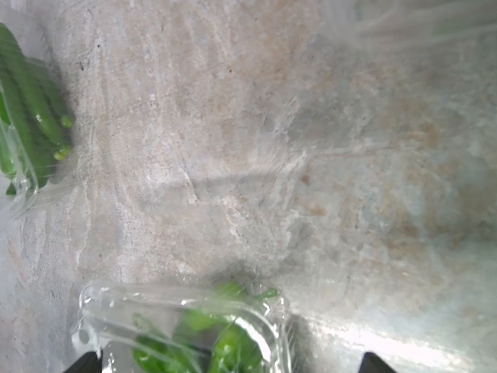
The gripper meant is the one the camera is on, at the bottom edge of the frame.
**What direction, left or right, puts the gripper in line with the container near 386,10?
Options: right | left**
right

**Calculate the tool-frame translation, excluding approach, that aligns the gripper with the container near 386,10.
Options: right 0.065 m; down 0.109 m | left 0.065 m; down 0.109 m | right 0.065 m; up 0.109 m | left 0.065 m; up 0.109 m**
right 0.065 m; up 0.109 m

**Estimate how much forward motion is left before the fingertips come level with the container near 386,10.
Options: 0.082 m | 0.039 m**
0.082 m

